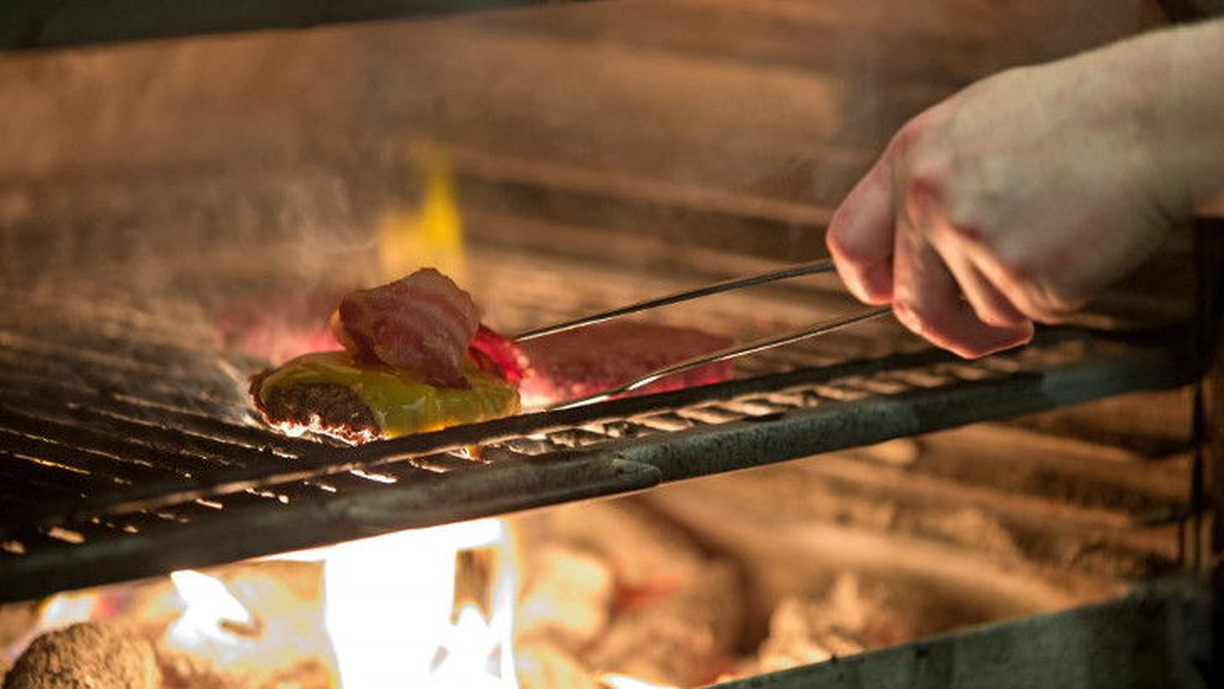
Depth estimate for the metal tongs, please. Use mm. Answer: 946 millimetres
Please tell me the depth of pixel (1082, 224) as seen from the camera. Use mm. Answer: 807 millimetres
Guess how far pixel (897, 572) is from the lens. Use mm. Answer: 1169 millimetres
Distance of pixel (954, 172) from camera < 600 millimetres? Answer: no
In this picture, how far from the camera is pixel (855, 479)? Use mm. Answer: 1183 millimetres
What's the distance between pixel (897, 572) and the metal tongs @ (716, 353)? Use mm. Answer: 276 millimetres
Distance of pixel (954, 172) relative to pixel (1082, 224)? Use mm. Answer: 51 millimetres
